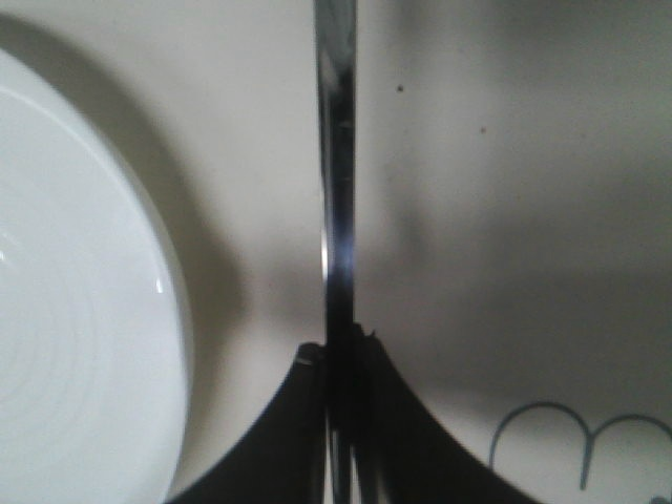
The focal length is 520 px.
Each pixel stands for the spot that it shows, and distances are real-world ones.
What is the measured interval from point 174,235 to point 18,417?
88mm

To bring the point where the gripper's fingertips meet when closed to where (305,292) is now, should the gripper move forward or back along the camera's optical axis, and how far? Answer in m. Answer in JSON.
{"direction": "forward", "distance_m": 0.033}

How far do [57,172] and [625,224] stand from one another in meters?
0.158

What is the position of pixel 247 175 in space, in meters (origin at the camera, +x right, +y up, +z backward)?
(-0.024, 0.018, -0.147)

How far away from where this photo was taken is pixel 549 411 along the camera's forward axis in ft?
0.460

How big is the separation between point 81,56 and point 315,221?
83 mm

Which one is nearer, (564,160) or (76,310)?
(564,160)

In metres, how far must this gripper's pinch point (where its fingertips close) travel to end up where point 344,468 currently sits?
0.020

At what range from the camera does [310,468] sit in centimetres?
7.0

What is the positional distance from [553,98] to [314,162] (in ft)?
0.206

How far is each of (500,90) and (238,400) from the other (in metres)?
0.115

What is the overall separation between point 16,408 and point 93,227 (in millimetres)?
72

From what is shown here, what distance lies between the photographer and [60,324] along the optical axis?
16.6 centimetres

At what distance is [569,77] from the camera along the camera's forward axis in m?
0.127

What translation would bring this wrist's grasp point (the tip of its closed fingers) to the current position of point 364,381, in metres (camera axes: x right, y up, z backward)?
(0.003, 0.007, 0.024)

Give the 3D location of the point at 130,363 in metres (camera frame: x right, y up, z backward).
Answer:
(-0.063, -0.038, -0.162)

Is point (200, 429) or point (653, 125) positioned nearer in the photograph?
point (653, 125)

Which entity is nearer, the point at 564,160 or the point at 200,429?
the point at 564,160

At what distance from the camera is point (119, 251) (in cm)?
15.5

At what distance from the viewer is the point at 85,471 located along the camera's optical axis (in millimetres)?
173

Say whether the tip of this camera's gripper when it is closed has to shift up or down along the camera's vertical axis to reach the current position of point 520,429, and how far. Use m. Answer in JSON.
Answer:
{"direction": "down", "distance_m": 0.020}

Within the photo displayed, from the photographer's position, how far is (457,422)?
0.146 m

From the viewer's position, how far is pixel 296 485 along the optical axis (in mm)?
64

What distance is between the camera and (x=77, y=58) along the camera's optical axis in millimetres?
152

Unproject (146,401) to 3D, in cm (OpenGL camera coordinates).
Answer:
(-5.7, -5.0, -16.0)

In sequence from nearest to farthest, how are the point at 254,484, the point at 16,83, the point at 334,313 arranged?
1. the point at 254,484
2. the point at 334,313
3. the point at 16,83

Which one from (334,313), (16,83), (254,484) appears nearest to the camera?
(254,484)
